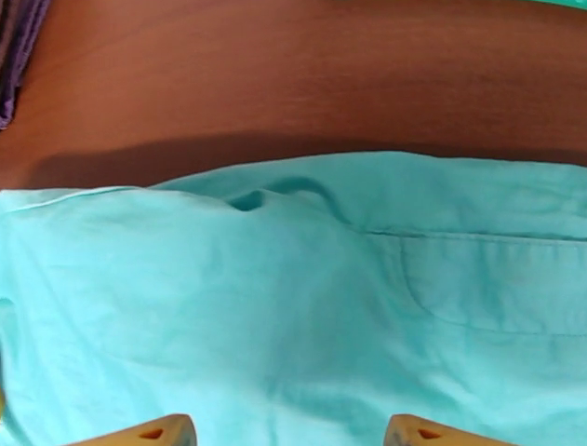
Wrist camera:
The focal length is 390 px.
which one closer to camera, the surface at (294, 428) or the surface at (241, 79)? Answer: the surface at (294, 428)
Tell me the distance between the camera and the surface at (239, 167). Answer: 18.0cm
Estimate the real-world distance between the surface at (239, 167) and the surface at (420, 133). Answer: 8.5cm
